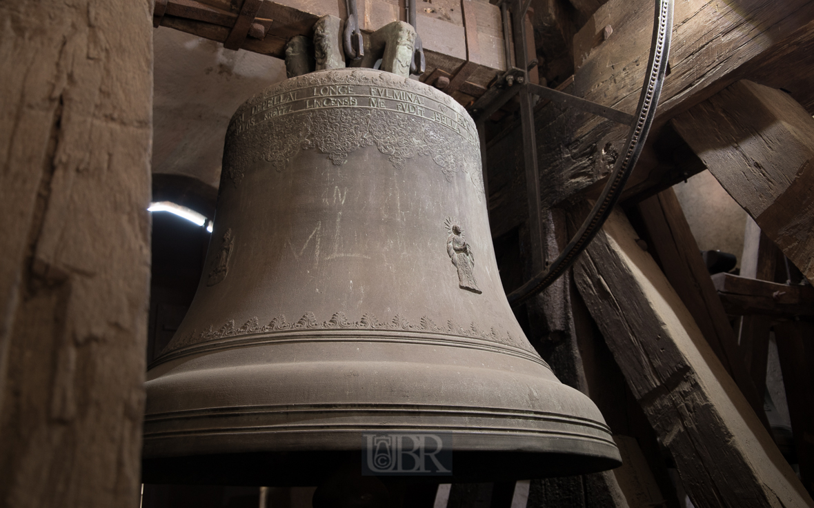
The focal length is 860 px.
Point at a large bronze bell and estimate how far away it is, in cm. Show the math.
Pixel: (356, 302)
Edge pixels: (284, 81), (457, 478)
Size in the image = √((457 - 284)² + (478 - 81)²) = 433 px
Real size ≈ 92.6 cm
Depth = focal length · real size / size in the image = 860 · 92.6 / 433 = 183.9 cm
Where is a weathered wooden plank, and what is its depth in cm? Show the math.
Pixel: (695, 288)
Edge pixels: (651, 198), (767, 427)
Size in the image = √((767 - 651)² + (427 - 198)²) = 257 px
Real size ≈ 90.3 cm
Depth = focal length · real size / size in the image = 860 · 90.3 / 257 = 302.2 cm
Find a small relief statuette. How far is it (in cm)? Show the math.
Pixel: (461, 256)
Edge pixels: (448, 217), (472, 291)
Size in the image = √((472 - 448)² + (291 - 217)²) = 78 px
Real size ≈ 18.0 cm
Depth = focal length · real size / size in the image = 860 · 18.0 / 78 = 198.5 cm
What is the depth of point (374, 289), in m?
1.797
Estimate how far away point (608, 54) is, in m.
2.772
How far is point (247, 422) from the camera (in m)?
1.516
